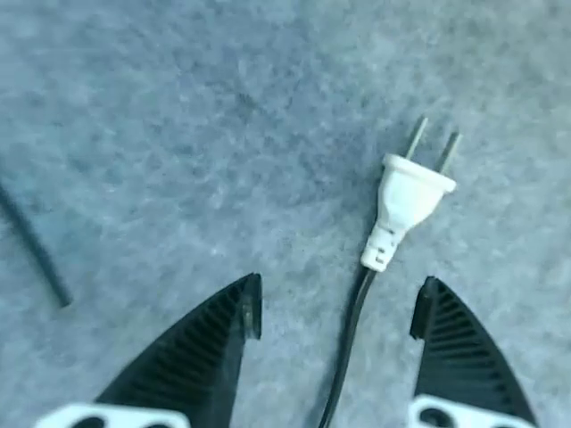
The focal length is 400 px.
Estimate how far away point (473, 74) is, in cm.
14.3
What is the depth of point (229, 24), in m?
0.138
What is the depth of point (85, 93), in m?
0.137
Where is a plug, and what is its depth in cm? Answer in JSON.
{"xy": [411, 189], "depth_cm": 13.4}
